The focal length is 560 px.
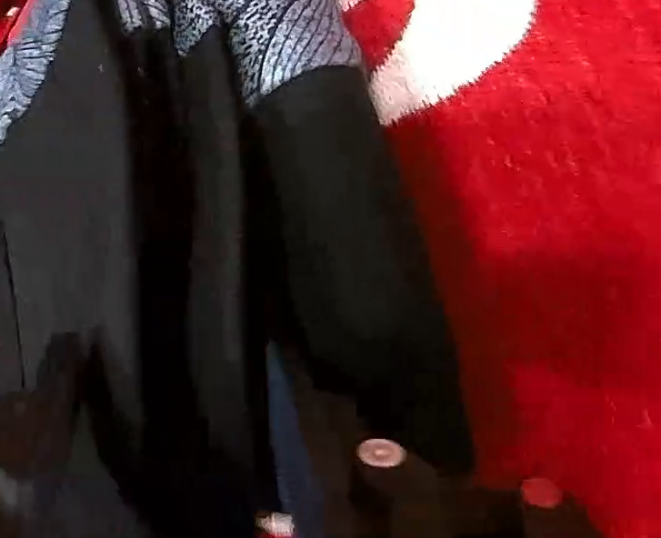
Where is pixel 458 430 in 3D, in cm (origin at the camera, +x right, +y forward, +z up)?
(3.6, 14.3, -4.2)

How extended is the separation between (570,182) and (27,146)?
167 mm

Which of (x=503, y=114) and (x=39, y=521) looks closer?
(x=39, y=521)

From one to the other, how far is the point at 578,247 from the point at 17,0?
1.133 ft

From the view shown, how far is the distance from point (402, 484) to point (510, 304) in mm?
80

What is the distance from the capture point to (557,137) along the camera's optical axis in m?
0.136

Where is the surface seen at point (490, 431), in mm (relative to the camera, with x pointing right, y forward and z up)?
(49, 157, -48)

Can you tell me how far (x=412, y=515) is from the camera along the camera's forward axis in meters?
0.077

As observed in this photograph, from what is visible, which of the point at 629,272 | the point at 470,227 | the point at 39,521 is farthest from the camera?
the point at 470,227

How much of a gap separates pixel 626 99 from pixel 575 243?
0.039 meters

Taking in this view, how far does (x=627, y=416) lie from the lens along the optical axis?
0.134 m

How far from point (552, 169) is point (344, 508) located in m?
0.100

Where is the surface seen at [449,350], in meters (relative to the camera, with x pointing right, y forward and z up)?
(0.031, 0.142, -0.021)

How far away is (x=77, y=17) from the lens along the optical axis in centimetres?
13.8

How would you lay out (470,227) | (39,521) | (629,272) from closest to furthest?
(39,521)
(629,272)
(470,227)

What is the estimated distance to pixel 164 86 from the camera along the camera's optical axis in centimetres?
13.7

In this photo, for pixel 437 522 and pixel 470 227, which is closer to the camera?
pixel 437 522

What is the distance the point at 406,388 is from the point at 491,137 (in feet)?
0.226

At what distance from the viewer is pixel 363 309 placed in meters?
0.137

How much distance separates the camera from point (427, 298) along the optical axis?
139 mm

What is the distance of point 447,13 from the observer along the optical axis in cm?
14.7

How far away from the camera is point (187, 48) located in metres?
0.139

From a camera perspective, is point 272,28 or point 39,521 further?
point 272,28
